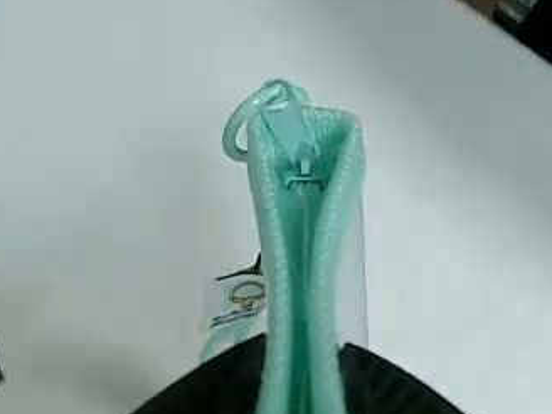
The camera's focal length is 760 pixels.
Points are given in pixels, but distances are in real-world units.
distance point [450, 160] and point [81, 100]
Answer in a sentence. The actual distance between point [450, 160] and point [81, 100] is close to 20.9 centimeters.
What's the z-distance of point [81, 100] from the camera? Answer in a sentence. Point [81, 100] is at a depth of 43.9 centimeters.
How much distance separates the camera from point [450, 160]? Answer in a sentence. The distance from the camera to point [450, 160] comes out to 42.0 centimeters.
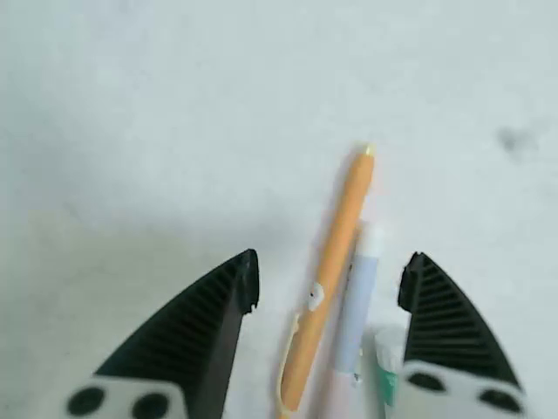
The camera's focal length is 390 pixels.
distance the pale blue pen seen at [357, 305] and the orange pen seen at [330, 279]
Answer in a sentence. The actual distance between the pale blue pen seen at [357, 305] and the orange pen seen at [330, 279] is close to 1.8 centimeters.
What's the z-distance of the pale blue pen seen at [357, 305] from the camera? Answer in a sentence. The pale blue pen seen at [357, 305] is at a depth of 18.8 centimeters.
How much distance separates the camera from the orange pen seen at [330, 279]? Answer in a sentence. The distance from the camera to the orange pen seen at [330, 279] comes out to 18.6 centimeters.
